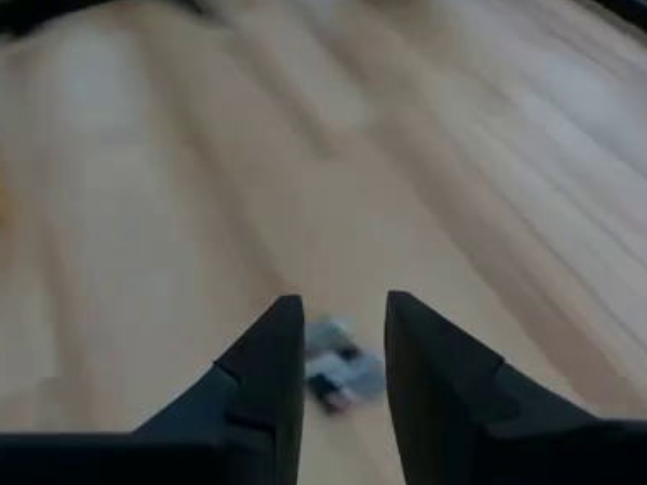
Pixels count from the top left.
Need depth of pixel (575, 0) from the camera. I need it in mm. It's 524 mm away.
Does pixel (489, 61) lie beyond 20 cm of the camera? yep
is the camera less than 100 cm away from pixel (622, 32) yep
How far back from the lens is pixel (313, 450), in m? Approximately 0.281 m.
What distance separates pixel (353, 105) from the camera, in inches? The camera is 17.5 in from pixel (353, 105).
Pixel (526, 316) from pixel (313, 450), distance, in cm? roughly 14.2 cm
